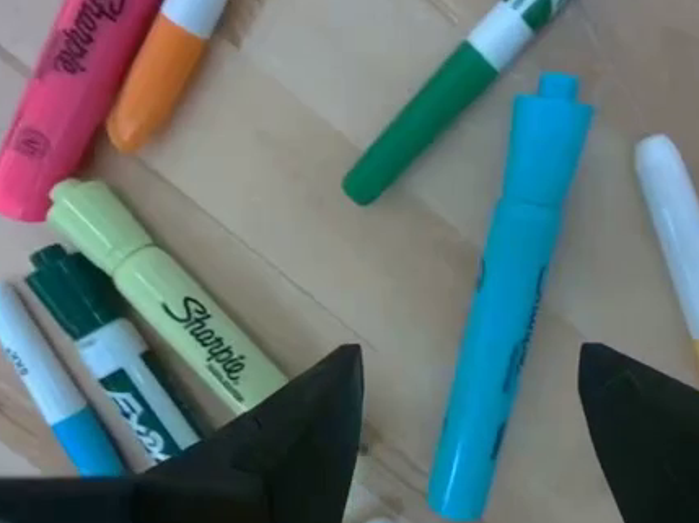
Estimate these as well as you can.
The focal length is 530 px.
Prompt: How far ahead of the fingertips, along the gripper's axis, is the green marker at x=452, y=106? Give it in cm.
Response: 3.8

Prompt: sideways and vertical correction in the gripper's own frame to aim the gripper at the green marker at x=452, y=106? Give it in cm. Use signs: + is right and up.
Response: (-0.3, 4.8)

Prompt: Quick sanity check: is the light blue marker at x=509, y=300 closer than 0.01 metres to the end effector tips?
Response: no

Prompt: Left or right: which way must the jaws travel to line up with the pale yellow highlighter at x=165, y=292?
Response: left

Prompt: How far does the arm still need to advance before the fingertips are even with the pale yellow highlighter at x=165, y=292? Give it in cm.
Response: 4.2

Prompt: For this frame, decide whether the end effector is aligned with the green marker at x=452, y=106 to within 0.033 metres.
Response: no

